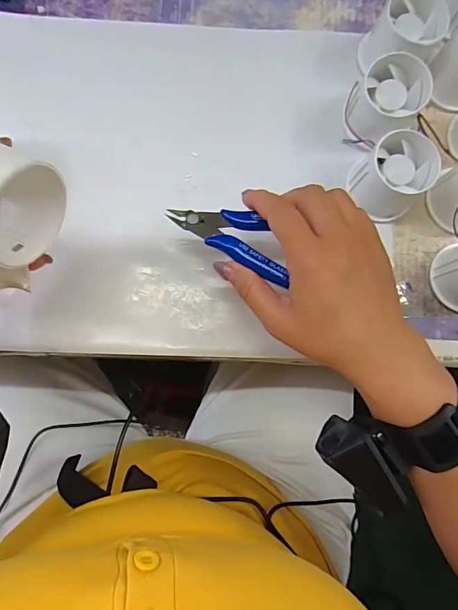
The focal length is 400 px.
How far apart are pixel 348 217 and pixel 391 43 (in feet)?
0.56

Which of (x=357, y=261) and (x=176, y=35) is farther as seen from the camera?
(x=176, y=35)

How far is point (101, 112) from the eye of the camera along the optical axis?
34.7cm

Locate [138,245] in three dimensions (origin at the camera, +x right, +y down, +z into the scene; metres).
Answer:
(-0.074, -0.048, 0.326)

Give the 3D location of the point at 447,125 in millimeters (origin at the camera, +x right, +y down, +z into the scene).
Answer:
(192, -158, 351)

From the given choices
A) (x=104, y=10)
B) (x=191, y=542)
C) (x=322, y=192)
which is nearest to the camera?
(x=191, y=542)

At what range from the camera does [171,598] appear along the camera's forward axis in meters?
0.18

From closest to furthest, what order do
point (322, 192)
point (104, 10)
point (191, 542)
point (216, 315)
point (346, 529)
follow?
point (191, 542), point (322, 192), point (216, 315), point (104, 10), point (346, 529)

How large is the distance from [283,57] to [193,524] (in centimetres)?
38.8

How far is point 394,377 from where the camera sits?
234mm

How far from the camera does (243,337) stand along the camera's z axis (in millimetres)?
322

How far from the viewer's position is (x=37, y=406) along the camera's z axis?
0.47 metres

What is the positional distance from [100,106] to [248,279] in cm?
21.6

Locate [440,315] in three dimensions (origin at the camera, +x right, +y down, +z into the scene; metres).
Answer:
(0.176, 0.009, 0.332)

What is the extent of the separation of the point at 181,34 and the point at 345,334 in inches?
12.11

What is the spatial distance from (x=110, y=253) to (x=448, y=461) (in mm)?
277

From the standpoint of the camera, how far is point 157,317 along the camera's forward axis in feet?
1.06

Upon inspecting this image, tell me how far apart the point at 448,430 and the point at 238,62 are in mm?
338

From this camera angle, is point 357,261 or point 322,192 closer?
point 357,261

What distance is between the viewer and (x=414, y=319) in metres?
0.33

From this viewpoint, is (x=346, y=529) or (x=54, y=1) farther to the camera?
(x=346, y=529)

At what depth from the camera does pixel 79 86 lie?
34.9cm

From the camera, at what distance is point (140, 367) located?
100.6cm
